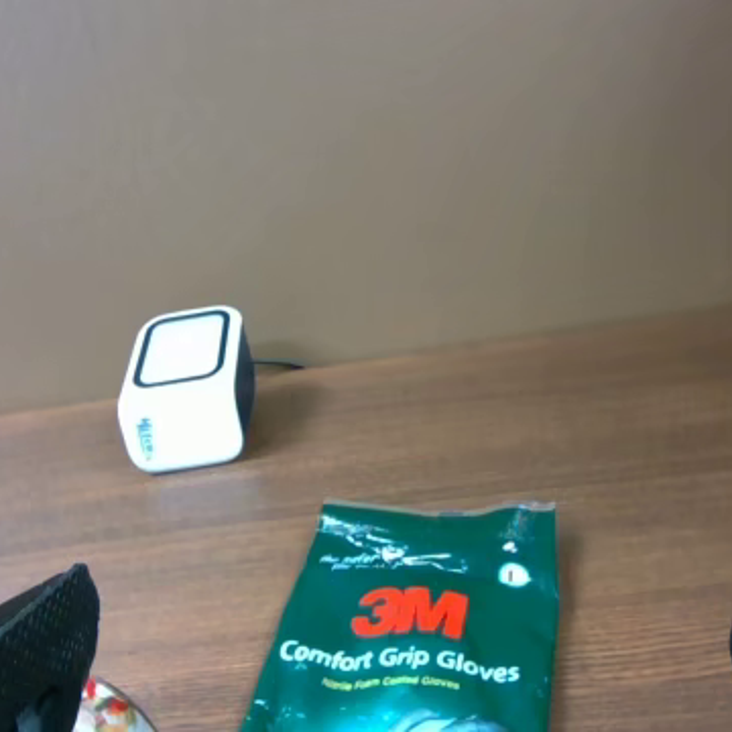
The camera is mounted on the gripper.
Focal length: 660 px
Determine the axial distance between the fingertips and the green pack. 147 millimeters.
